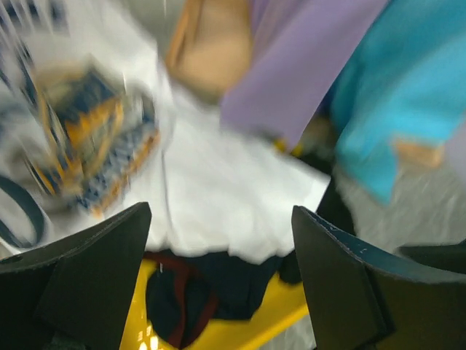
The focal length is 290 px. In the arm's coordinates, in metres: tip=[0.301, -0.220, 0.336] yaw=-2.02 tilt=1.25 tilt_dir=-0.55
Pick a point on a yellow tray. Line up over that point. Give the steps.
Yellow tray: at (284, 306)
Going straight down, the gripper lands at: (168, 254)
Error right in the picture ~ 0.175 m
Error up in the picture ~ -0.069 m
Picture right, in the arm's axes = (cos(yaw), sin(yaw)) = (cos(-2.02), sin(-2.02)) = (-0.434, -0.901)
Picture up, in the arm's axes = (-sin(yaw), cos(yaw)) = (0.901, -0.434)
Move = error right * picture right + error up * picture up = 0.175 * (-0.434, -0.901) + (-0.069) * (0.901, -0.434) = (-0.138, -0.128) m
Goal = tip + move = (0.301, -0.220) + (-0.138, -0.128) = (0.163, -0.348) m
Length of the move = sqrt((-0.138)**2 + (-0.128)**2) = 0.188 m
Lined up before moving (within 0.02 m)? 0.188 >= 0.02, so no
